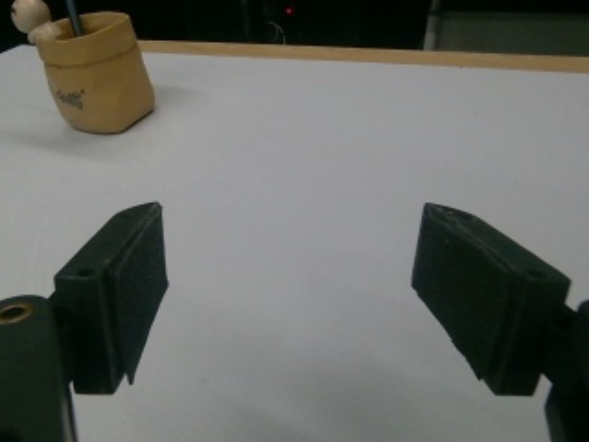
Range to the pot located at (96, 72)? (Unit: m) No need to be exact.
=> 0.29 metres
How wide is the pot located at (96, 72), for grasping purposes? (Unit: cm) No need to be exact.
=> 8 centimetres
